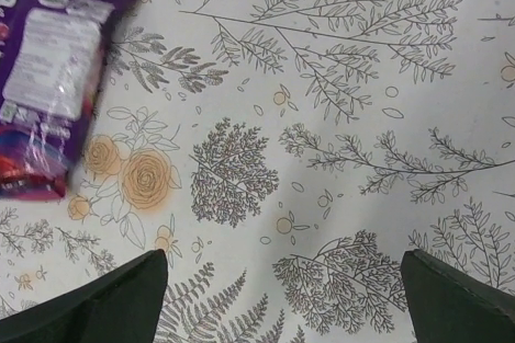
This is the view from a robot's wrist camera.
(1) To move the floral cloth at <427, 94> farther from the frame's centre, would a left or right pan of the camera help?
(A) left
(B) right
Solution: (A)
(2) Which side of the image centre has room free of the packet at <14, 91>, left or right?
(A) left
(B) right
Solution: (B)
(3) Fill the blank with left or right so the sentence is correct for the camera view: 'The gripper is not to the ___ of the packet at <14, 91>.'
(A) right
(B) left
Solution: (B)
